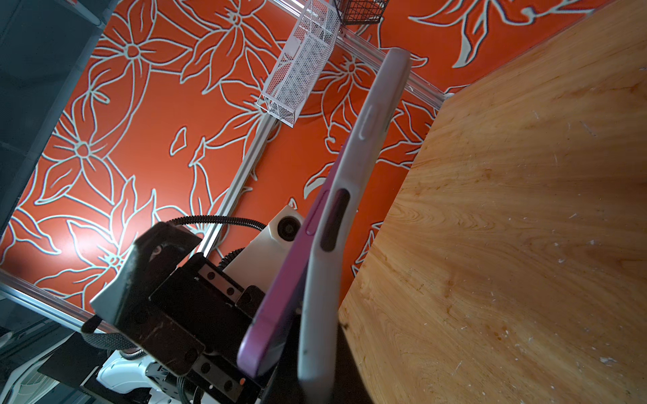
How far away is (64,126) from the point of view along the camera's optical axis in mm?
628

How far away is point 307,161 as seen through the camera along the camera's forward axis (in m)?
0.69

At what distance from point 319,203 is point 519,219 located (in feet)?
1.07

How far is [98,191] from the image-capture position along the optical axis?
641 mm

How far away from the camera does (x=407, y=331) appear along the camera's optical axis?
0.37 m

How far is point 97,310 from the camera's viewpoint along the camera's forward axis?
0.13 m

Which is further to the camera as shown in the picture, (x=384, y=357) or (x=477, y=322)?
(x=384, y=357)

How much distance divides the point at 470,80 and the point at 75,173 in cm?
109.6

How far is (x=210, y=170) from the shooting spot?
0.66 m

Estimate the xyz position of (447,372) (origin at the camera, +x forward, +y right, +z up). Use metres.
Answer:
(0.273, 0.158, -0.200)

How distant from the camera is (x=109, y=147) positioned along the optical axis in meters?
0.64

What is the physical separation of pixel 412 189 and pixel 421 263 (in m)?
0.23

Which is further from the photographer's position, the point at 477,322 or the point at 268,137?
the point at 268,137

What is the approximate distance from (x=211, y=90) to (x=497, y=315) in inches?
30.18

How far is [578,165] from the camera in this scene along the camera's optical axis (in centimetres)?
24.8

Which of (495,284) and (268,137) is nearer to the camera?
(495,284)

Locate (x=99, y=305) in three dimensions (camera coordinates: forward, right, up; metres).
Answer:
(0.129, -0.123, -0.059)
